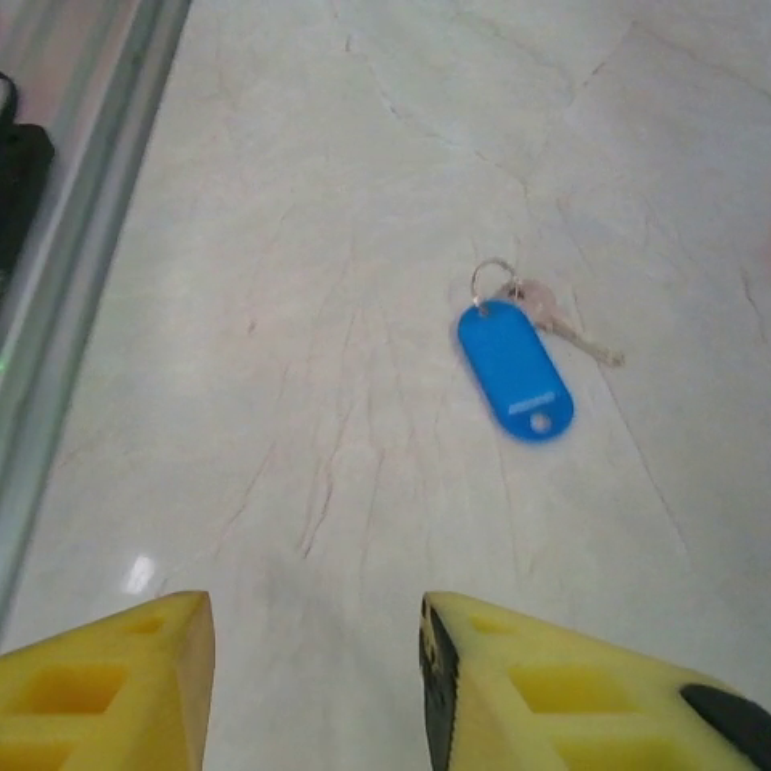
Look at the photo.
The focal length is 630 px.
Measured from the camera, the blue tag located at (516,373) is 7.1 in away.
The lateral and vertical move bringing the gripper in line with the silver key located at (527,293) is 2.7 in right and 0.4 in up.
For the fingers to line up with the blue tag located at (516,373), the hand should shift 2.3 in right.
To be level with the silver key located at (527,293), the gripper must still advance 5.0 in.
